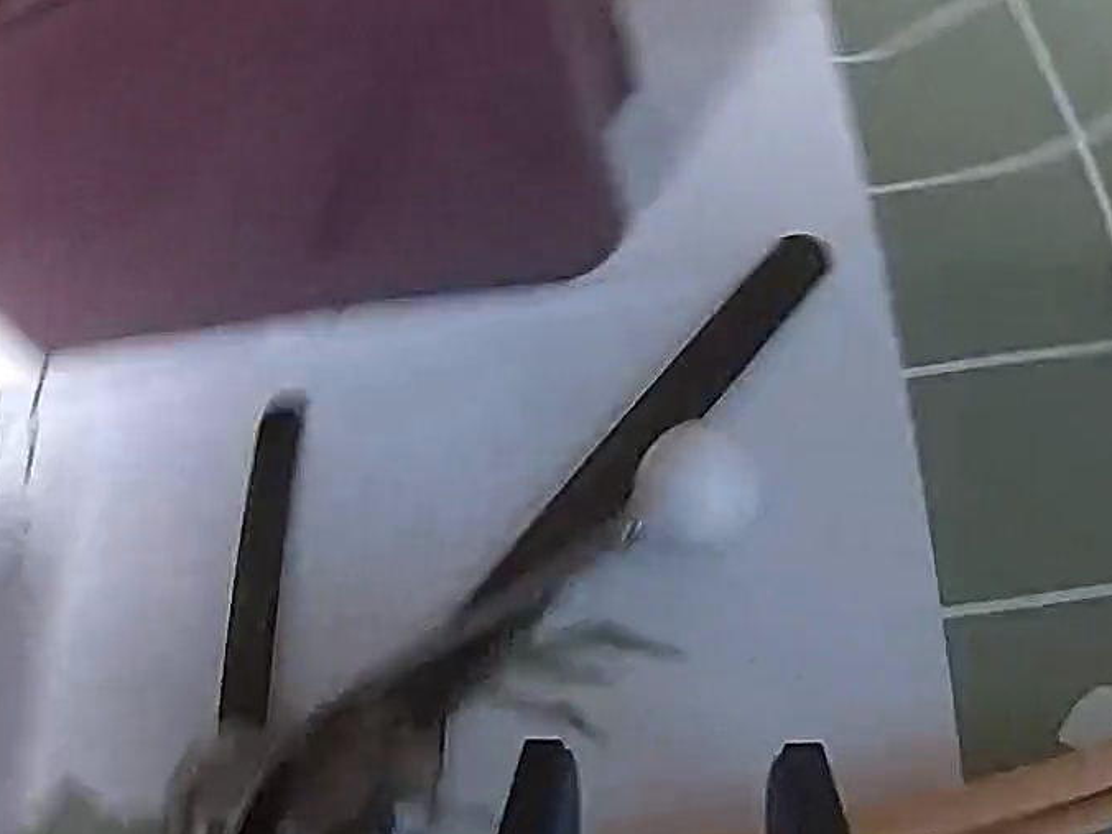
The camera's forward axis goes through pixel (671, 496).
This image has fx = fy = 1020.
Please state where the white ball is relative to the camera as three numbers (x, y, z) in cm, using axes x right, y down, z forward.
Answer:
[0.5, -0.3, 18.6]
